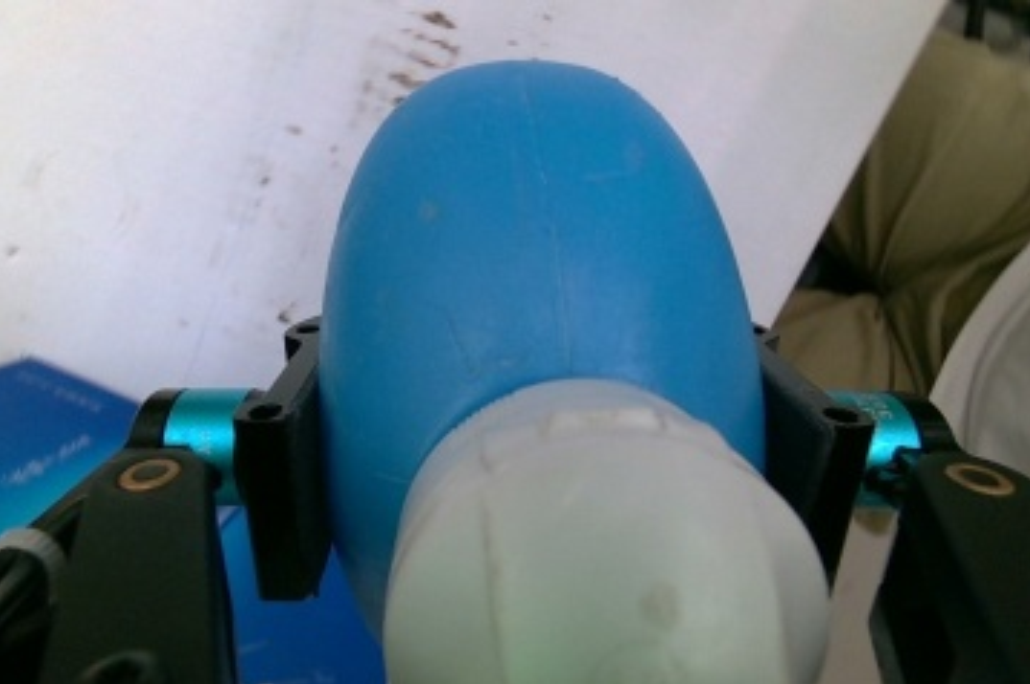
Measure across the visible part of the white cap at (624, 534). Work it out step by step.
Real size: about 3.8 cm
Opposite edges: (401, 534), (807, 534)
Size in the image = 807 - 401 = 406 px
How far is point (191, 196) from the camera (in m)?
0.339
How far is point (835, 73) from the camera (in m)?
0.329
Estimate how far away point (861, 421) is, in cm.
7.8
